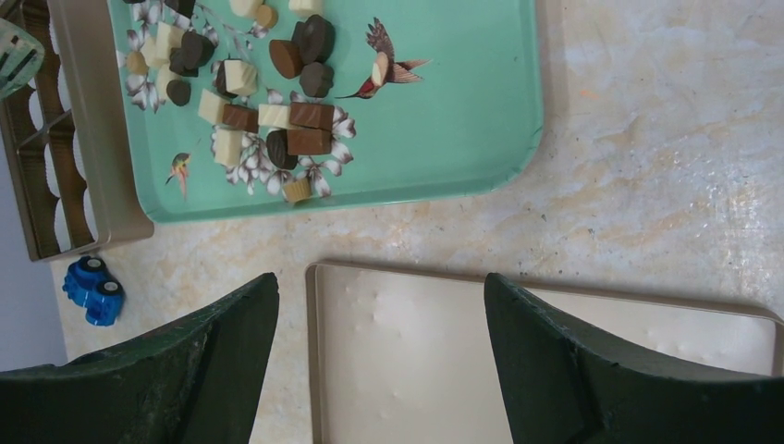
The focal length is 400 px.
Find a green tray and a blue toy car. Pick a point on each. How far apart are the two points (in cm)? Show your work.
Green tray: pixel (436, 141), depth ≈ 28.9 cm
Blue toy car: pixel (93, 289), depth ≈ 52.1 cm
Difference across the image ≈ 45.0 cm
Depth difference = 52.1 - 28.9 = 23.2 cm
Distance = sqrt(difference across the image^2 + depth difference^2) = sqrt(45.0^2 + 23.2^2) = 50.6 cm
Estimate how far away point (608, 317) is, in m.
0.249
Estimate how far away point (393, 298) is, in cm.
32.6
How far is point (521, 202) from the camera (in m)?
0.268
